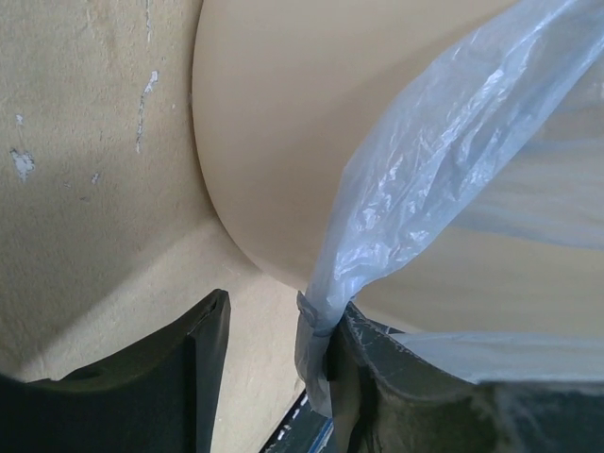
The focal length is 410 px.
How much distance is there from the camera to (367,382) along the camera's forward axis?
0.072 metres

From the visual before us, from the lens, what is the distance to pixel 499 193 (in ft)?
0.409

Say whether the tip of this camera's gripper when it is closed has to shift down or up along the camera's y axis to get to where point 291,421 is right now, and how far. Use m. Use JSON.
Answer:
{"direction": "down", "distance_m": 0.119}

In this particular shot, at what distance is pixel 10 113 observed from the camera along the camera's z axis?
110mm

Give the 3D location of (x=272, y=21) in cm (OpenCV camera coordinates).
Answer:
(-0.9, -6.3, 12.5)

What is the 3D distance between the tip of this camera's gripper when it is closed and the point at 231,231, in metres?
0.046

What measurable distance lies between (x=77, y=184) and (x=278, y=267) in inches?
3.28

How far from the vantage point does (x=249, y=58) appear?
0.436 feet

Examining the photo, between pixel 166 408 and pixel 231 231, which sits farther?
pixel 231 231

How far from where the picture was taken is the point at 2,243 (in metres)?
0.113

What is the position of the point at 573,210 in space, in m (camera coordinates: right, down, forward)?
(0.085, -0.005, 0.126)

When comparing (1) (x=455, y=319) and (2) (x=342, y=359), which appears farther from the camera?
(1) (x=455, y=319)

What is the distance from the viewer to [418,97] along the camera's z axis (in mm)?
108

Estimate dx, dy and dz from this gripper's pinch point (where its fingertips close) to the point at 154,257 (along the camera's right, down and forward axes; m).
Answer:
(-0.051, -0.014, 0.014)

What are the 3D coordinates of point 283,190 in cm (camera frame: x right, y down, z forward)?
(-0.7, -1.3, 14.6)

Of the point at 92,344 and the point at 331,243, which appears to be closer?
the point at 331,243

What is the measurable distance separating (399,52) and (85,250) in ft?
0.384

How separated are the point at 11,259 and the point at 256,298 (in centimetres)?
13.5

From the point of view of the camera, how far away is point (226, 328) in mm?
139

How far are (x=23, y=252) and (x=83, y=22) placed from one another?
7.2 centimetres

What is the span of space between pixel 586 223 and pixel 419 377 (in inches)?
3.62

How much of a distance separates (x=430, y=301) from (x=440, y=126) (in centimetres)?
6.5

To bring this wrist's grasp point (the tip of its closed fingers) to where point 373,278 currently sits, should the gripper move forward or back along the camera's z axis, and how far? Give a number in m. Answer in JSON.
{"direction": "back", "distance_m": 0.022}

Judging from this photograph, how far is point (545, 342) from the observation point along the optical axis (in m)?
0.144

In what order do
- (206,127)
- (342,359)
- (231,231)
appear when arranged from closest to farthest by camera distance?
(342,359)
(206,127)
(231,231)

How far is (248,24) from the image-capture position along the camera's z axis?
0.130 m

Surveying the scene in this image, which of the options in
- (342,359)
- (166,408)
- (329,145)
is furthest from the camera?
(329,145)
